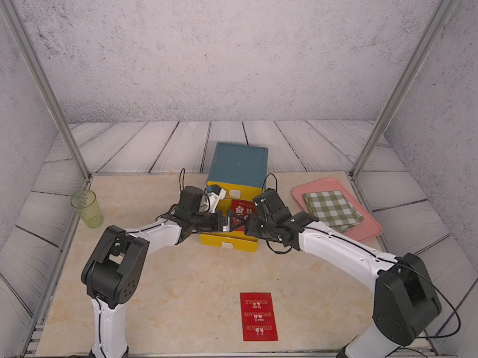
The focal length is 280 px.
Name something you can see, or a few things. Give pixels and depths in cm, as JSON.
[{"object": "red postcard", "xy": [258, 319], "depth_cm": 84.2}, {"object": "green transparent plastic cup", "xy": [93, 219], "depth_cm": 103.6}]
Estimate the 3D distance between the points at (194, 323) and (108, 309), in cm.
36.6
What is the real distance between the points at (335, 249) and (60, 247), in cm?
94.9
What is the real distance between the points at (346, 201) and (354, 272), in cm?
67.0
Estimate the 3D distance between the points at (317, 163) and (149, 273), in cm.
83.9
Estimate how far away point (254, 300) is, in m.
0.876
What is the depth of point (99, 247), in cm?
55.0
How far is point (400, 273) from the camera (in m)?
0.499
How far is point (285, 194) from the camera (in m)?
1.156
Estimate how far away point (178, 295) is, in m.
0.896
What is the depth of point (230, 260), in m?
0.973
